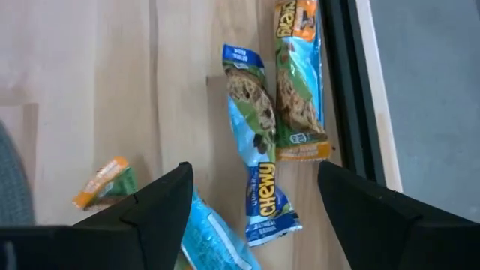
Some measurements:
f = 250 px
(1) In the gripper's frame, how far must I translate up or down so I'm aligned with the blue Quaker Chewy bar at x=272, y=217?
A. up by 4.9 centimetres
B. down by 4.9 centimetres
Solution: B
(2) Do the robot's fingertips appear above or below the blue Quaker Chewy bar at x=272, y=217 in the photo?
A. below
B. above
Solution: B
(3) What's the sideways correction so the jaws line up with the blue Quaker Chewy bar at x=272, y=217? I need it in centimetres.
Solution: Right by 1.1 centimetres
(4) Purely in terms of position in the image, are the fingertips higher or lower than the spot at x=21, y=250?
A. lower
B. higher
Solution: B
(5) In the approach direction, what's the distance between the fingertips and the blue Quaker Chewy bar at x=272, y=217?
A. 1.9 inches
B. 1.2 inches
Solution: B
